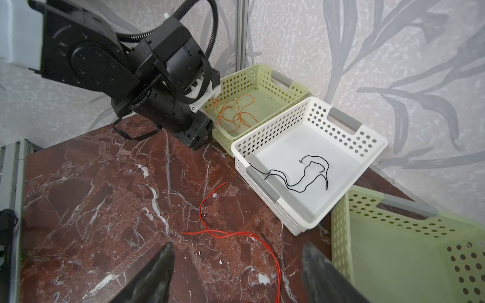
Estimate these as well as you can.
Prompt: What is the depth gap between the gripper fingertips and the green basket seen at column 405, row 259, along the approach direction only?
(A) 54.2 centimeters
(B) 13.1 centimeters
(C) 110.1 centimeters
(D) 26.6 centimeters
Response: B

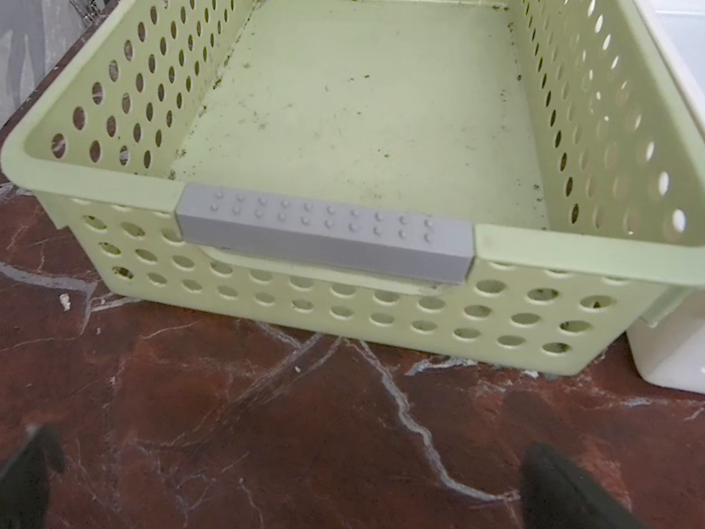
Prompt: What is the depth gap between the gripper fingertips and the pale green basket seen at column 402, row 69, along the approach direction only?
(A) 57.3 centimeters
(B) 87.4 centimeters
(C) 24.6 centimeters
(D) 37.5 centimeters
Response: C

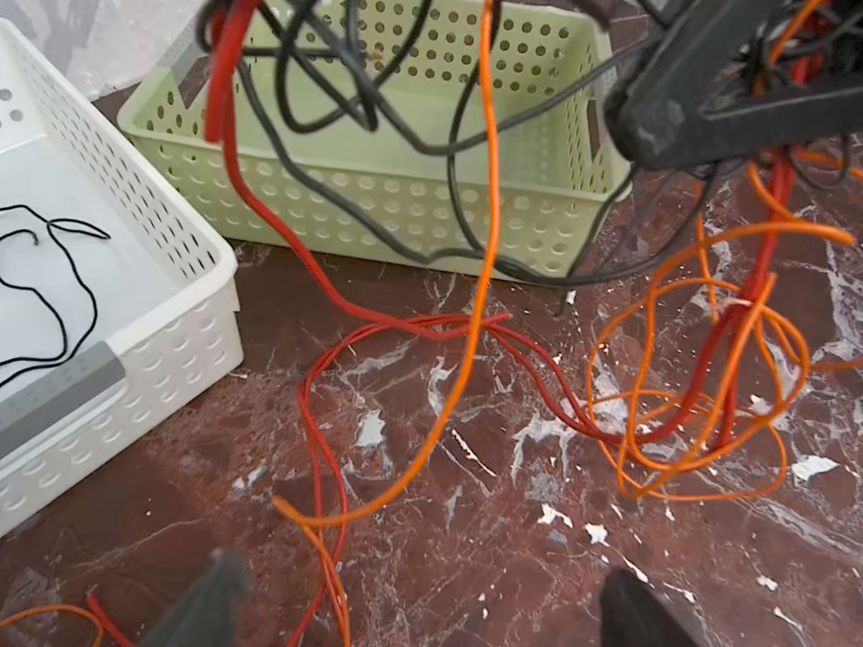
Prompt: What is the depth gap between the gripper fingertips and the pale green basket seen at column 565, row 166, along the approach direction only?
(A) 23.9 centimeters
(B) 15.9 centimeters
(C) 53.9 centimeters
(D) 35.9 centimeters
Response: D

